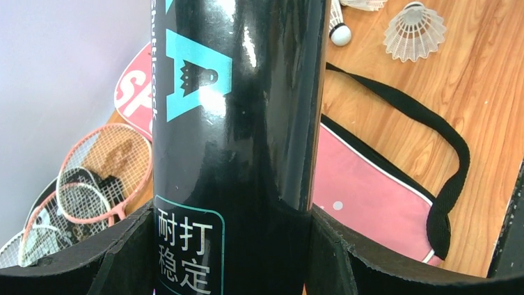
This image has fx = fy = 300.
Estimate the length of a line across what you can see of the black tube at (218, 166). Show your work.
True size: about 5.5 cm
Edges: (154, 166), (313, 166)
Size in the image = 313 - 154 = 159 px
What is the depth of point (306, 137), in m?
0.10
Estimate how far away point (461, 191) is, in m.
0.28
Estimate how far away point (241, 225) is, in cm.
9.3
